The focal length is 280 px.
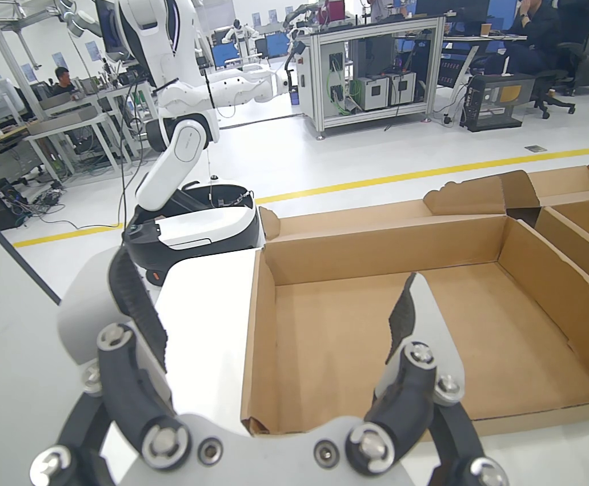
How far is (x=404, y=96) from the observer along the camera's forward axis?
288.6cm

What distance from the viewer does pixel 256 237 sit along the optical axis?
144.8cm

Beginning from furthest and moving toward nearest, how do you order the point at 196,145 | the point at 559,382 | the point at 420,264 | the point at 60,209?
the point at 60,209 > the point at 196,145 > the point at 420,264 > the point at 559,382

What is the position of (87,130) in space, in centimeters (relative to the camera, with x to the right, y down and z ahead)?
(-245.7, -135.3, 301.9)

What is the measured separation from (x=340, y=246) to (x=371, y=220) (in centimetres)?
23.6

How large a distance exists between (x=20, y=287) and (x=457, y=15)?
3.52 meters

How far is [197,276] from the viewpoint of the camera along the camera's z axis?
0.41 m

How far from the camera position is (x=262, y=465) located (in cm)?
5.2

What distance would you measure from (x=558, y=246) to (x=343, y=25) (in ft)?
9.79

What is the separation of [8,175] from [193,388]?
145.51 inches

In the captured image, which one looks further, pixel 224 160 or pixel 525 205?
pixel 224 160

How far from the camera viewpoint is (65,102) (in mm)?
2919

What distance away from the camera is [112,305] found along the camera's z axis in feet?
0.27

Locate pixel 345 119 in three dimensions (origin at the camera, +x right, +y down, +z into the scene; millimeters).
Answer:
(514, -1248, 2877)

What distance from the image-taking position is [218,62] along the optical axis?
201.95 inches

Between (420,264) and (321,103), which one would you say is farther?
(321,103)

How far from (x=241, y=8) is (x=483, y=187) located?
220.80 inches

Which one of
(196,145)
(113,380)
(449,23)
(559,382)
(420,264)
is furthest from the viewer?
(449,23)

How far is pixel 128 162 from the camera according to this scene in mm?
3092

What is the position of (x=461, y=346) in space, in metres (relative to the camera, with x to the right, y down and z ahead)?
(0.171, 0.106, 0.283)

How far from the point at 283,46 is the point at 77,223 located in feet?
15.11

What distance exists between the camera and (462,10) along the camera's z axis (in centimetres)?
245.6

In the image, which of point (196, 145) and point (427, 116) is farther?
point (427, 116)
